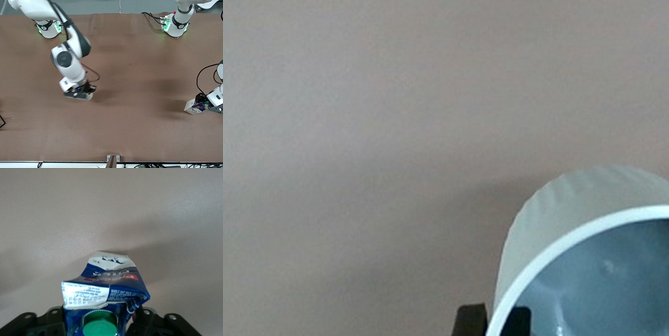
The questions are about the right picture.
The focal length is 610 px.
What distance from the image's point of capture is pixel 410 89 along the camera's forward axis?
330 millimetres

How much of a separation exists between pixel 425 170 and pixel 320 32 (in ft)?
0.31

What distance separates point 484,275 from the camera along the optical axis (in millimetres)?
332

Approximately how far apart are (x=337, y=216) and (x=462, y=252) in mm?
72

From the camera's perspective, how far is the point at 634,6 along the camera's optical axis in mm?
294

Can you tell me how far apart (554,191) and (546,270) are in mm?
31

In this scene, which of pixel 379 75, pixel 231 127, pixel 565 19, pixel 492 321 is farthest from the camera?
pixel 231 127

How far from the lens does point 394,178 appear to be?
338 mm

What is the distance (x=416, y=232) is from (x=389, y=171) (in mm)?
35

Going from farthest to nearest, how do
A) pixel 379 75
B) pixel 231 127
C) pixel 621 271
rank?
pixel 231 127, pixel 379 75, pixel 621 271

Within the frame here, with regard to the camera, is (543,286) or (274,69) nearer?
(543,286)

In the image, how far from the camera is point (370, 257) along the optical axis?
1.141ft

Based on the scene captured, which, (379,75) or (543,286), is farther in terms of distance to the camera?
(379,75)

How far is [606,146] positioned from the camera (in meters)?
0.31

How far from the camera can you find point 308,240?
356 mm

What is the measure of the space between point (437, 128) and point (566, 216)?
18.1 cm

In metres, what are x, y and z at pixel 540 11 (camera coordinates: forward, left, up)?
(0.307, -0.048, 0.080)

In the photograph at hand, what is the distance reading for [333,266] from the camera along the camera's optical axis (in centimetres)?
35.4

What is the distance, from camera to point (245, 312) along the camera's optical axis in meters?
0.37

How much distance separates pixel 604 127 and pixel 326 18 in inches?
6.28

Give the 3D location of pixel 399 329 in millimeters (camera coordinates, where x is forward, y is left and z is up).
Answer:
(349, 24, -87)

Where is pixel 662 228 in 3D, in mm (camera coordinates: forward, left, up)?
(203, -74, -21)

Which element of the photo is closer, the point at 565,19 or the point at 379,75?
the point at 565,19
